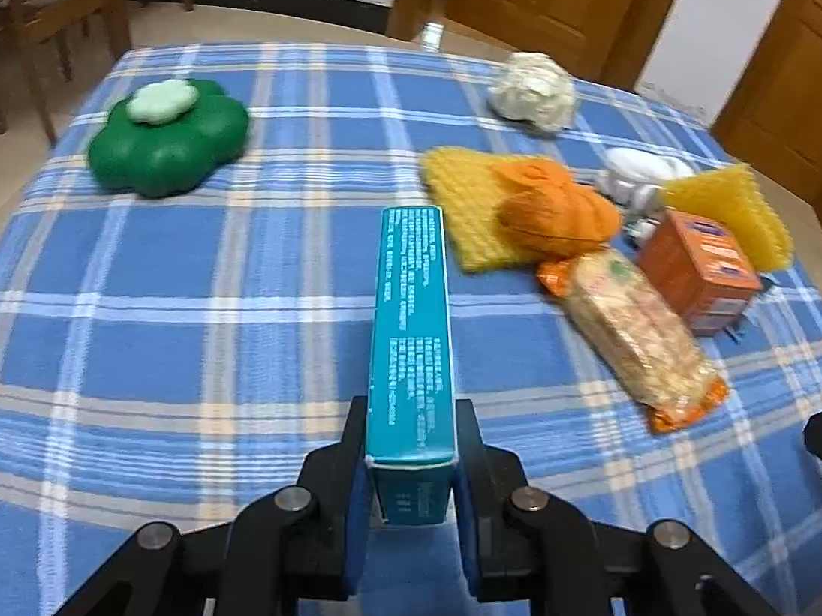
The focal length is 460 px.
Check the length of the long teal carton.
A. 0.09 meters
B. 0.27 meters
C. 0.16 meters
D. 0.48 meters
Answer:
A
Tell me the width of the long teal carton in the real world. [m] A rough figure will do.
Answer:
0.02 meters
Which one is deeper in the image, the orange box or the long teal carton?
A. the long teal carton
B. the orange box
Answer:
B
